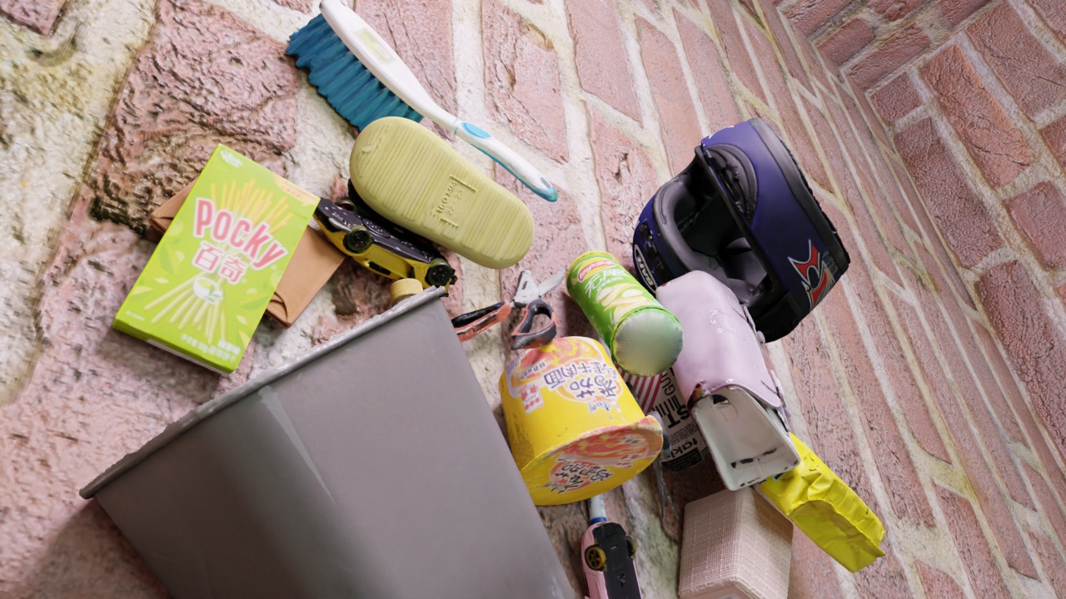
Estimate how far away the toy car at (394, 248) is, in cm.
70.2
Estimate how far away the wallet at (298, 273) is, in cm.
61.9
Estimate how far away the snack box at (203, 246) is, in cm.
56.2
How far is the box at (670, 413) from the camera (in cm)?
84.6
